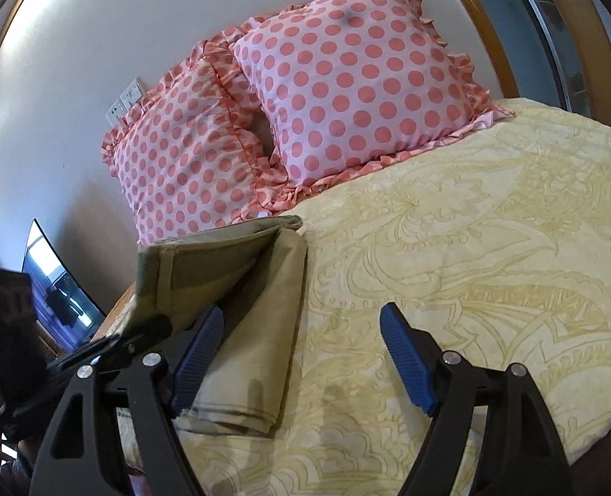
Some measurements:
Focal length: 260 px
Question: Find which of point (x=292, y=359) and point (x=174, y=362) lies farther from the camera.
Answer: Point (x=292, y=359).

Question: Quick one: depth of point (x=448, y=226) (cm)? Round it.
Answer: 20 cm.

Question: Report the depth value at point (x=408, y=121). In cm, please. Round it.
Answer: 35 cm.

Question: What's the straight distance from point (x=174, y=362) over to point (x=448, y=226) (cm)? Round it.
Answer: 22 cm.

Question: I'd like the distance from the camera to point (x=462, y=206). In cm, please. Round it.
Answer: 21 cm.

Question: How much is the distance from point (x=292, y=359) to point (x=462, y=206) (cm)? Round it.
Answer: 20 cm.

Question: what depth is point (x=244, y=430) at
In cm, please. Round it.
Answer: 14 cm.

Question: Point (x=288, y=152): less than 20 cm from camera? Answer yes or no.
Answer: No.

